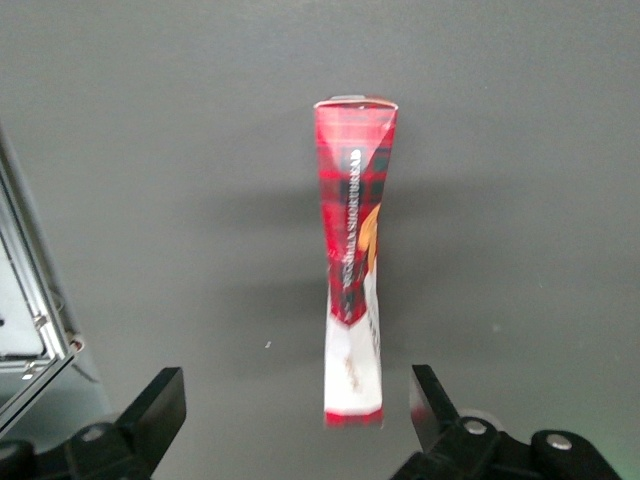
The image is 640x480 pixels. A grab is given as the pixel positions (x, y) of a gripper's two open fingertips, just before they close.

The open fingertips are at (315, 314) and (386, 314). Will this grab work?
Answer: Yes

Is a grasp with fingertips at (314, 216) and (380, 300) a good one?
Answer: No

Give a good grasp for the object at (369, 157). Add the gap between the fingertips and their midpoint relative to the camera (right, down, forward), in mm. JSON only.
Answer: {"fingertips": [[310, 271], [386, 270]], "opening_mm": 49, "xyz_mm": [17, 17, 252]}

